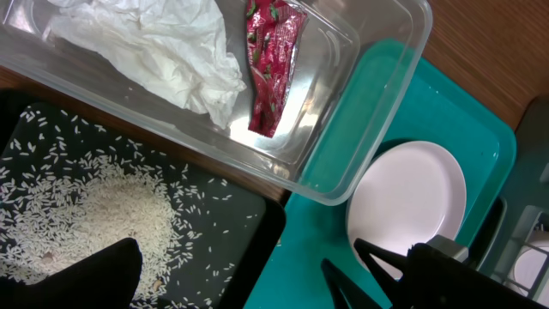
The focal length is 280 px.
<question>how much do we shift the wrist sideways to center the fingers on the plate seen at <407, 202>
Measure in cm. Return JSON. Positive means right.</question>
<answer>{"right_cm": 18.0}</answer>
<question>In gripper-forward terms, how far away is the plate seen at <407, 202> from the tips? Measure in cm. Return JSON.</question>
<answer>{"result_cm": 24.3}</answer>
